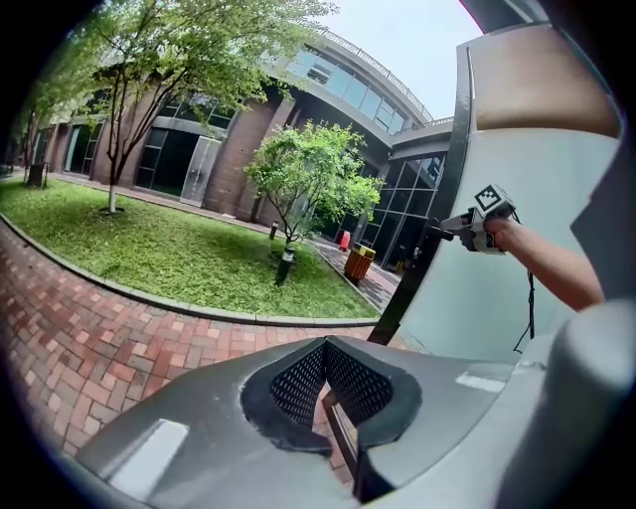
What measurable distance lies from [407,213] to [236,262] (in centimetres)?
566.6

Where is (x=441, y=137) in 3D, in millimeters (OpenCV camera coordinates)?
(3988, -3887, 3357)

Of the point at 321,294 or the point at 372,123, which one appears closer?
the point at 321,294

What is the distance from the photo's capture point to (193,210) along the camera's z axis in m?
4.011

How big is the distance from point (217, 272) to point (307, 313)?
48.65 inches

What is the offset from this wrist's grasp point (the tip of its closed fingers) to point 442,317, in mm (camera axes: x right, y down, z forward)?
(363, 138, 252)

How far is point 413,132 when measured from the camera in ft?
13.788

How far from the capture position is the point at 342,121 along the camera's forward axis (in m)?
4.823

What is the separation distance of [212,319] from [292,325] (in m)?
0.741

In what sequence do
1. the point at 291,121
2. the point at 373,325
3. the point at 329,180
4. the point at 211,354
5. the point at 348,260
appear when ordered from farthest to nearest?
the point at 291,121 > the point at 348,260 > the point at 329,180 > the point at 373,325 > the point at 211,354

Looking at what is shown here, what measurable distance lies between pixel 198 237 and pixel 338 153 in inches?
114.22

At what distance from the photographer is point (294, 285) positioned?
7.043 feet

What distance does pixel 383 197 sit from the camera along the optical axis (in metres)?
6.092

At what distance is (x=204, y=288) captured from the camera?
130.6 centimetres

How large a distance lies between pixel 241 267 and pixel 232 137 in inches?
214.74

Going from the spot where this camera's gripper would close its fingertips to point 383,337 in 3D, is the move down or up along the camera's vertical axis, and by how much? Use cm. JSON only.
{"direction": "down", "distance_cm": 28.1}

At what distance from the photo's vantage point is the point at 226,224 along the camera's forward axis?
3.945 m

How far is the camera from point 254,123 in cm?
422.0

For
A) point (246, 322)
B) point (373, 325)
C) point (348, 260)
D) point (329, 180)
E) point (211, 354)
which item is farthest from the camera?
point (348, 260)

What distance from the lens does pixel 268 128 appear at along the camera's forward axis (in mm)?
4272

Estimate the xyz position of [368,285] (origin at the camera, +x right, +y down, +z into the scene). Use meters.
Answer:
(1.055, 0.693, 3.229)

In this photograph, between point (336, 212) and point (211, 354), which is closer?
point (211, 354)

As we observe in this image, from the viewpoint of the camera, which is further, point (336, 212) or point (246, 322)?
point (336, 212)

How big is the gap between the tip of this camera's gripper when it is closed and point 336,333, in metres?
1.620

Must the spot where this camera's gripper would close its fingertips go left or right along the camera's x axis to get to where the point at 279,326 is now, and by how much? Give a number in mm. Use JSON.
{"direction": "left", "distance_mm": 403}

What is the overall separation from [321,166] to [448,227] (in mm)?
2115

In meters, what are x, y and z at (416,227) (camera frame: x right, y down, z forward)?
(3.354, -0.975, 4.679)
